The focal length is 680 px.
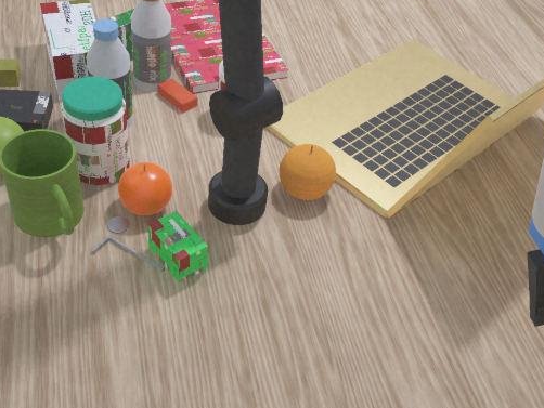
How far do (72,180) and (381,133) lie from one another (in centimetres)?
43.1

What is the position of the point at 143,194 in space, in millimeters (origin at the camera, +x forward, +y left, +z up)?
(779, 147, 11)

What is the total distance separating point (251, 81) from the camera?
69.8 centimetres

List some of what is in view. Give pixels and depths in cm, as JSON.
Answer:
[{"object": "block", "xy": [8, 73], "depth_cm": 94.7}, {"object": "box", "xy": [178, 247], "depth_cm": 73.8}, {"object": "hex key", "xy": [128, 249], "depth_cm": 77.6}, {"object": "laptop", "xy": [409, 122], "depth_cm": 97.6}]

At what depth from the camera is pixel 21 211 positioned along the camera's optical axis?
0.755 meters

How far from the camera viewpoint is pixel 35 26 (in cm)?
107.3

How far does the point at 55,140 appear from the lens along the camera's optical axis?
2.542 ft

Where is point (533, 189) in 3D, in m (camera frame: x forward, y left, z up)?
(0.924, -0.350, 0.019)

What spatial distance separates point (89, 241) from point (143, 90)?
293 mm

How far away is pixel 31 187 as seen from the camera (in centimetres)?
72.3

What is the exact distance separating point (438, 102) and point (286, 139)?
0.251 metres

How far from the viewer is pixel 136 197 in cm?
78.0

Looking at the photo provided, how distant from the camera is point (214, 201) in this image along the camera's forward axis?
31.86 inches

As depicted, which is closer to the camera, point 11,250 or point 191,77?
point 11,250

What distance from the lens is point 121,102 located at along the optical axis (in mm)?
790

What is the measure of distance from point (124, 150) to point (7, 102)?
0.197 m
